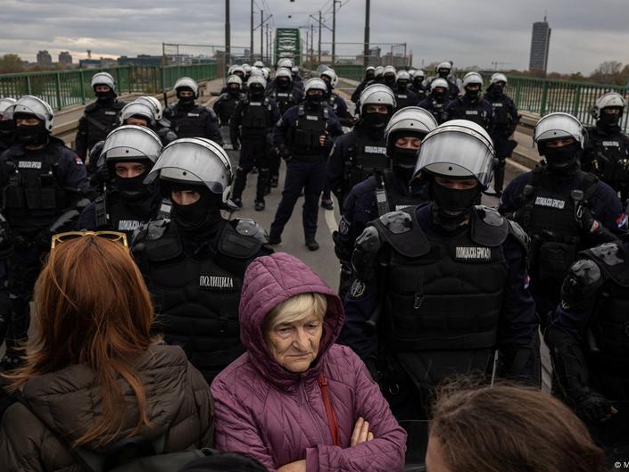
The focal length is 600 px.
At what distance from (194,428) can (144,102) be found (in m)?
6.57

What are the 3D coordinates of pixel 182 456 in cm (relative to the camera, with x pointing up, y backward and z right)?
(-62, -170, -37)

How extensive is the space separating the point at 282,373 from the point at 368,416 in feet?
1.25

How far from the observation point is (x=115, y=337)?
174 cm

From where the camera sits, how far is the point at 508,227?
121 inches

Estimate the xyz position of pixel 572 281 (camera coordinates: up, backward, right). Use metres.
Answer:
(-0.24, -3.28, 1.39)

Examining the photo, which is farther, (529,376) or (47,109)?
(47,109)

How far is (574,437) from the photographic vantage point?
1.27 m

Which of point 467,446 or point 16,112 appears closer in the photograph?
point 467,446

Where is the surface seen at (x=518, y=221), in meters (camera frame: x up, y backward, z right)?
(0.12, -5.06, 1.70)

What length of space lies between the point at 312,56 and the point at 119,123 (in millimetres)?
43297

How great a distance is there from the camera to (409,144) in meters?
4.96

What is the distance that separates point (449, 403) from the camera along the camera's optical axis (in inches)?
57.4

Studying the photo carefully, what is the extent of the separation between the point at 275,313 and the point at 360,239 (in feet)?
3.45

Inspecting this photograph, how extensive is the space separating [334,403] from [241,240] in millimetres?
1259

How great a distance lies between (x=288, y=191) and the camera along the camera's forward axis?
8587mm

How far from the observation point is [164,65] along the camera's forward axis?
2671cm

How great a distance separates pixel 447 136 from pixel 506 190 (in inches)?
89.5

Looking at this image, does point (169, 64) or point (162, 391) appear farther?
point (169, 64)

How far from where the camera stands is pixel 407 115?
503 cm

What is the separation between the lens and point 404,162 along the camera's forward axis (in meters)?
4.93

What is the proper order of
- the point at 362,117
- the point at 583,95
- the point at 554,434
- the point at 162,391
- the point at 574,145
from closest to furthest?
the point at 554,434 < the point at 162,391 < the point at 574,145 < the point at 362,117 < the point at 583,95

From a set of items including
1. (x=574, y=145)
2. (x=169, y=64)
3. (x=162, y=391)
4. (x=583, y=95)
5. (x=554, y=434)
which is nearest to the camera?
(x=554, y=434)
